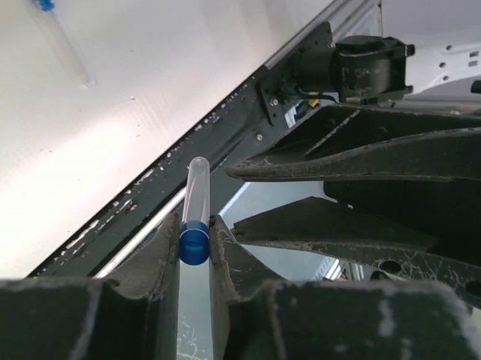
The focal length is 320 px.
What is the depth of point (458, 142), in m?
0.127
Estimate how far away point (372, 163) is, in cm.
14.1
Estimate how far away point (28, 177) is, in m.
0.273
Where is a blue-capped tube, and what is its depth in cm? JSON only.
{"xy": [193, 238], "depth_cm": 13.1}
